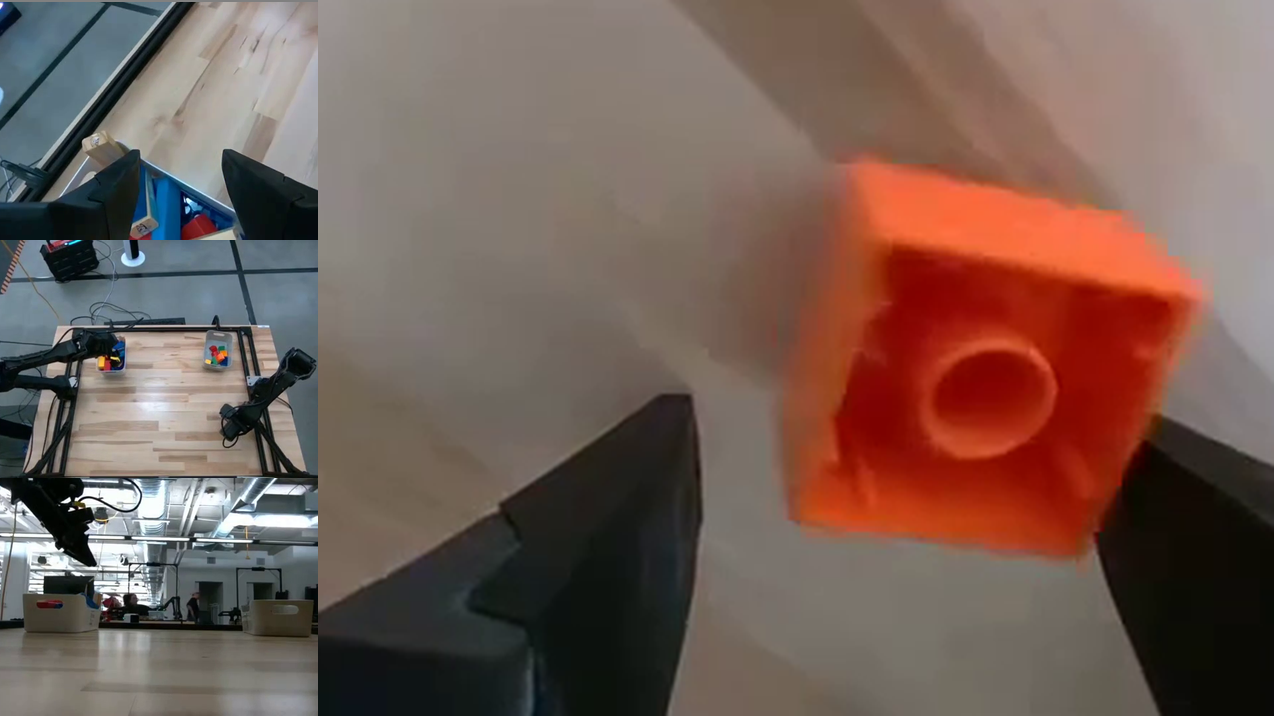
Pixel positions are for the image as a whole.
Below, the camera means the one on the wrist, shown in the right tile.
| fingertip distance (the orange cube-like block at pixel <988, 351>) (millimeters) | 28 |
